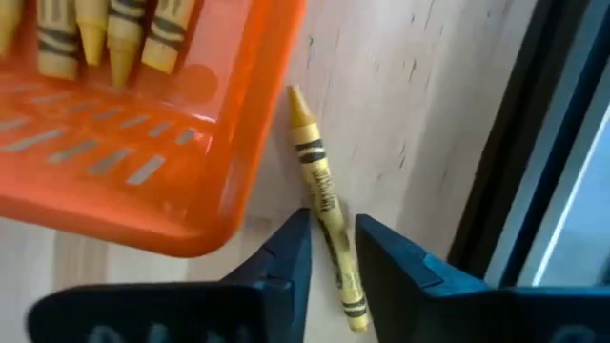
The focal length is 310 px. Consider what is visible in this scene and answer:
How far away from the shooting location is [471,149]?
0.316 feet

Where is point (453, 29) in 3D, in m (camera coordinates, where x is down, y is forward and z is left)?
(-0.041, 0.087, -0.040)

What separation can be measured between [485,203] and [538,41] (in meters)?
0.051

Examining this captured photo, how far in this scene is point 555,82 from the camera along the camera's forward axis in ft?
0.293

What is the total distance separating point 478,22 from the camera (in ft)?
0.286

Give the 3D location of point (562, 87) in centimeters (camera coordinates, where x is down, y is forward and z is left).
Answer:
(-2.5, 8.9, -7.3)

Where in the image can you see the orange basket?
(143, 171)

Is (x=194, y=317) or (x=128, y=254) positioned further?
(x=128, y=254)

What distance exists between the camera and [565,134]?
0.092m

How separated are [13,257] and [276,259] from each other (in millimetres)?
81

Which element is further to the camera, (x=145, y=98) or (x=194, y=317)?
(x=145, y=98)

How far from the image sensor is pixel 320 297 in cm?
10.4

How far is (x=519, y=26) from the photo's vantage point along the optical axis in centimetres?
8.8

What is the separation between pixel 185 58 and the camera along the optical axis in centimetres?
7.8

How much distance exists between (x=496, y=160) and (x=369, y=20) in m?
0.059

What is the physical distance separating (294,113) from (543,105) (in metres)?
0.074

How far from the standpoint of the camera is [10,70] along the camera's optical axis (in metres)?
0.074

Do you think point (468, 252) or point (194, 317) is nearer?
point (194, 317)
